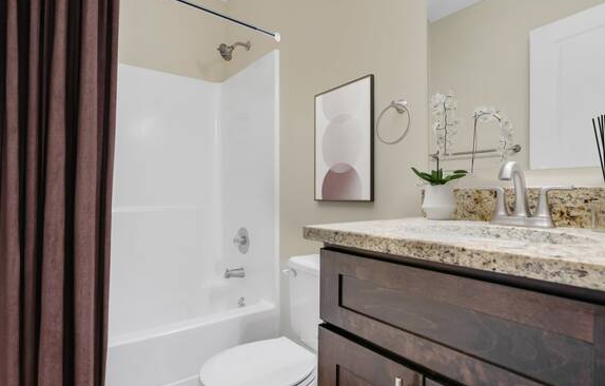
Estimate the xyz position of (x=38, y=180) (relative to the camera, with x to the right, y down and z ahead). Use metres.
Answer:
(-0.78, -0.04, 1.01)

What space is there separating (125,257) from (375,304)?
6.37 feet

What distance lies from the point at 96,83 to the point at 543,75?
1.30 metres

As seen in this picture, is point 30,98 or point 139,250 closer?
point 30,98

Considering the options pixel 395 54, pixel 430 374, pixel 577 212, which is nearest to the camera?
pixel 430 374

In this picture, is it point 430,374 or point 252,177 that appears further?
point 252,177

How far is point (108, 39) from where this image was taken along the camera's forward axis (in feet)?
3.75

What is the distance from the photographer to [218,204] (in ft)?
8.52

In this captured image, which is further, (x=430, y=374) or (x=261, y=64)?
(x=261, y=64)

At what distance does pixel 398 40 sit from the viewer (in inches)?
53.8

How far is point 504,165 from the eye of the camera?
993mm

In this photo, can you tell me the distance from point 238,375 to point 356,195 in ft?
2.73

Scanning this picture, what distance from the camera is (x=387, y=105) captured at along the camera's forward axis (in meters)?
1.41

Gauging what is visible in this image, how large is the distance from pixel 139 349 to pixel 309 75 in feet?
5.01

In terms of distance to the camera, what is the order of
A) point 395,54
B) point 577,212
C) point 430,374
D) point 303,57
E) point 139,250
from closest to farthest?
point 430,374, point 577,212, point 395,54, point 303,57, point 139,250

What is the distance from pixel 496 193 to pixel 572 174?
0.61 feet

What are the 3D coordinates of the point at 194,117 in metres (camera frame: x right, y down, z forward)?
(-0.78, -0.54, 2.51)

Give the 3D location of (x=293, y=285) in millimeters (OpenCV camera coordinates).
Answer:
(-39, 392, 1487)

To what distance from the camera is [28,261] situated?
3.24 feet

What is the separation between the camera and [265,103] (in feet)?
6.96

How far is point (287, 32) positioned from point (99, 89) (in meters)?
1.18

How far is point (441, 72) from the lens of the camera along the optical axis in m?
1.23

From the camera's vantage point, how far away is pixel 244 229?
7.57 feet
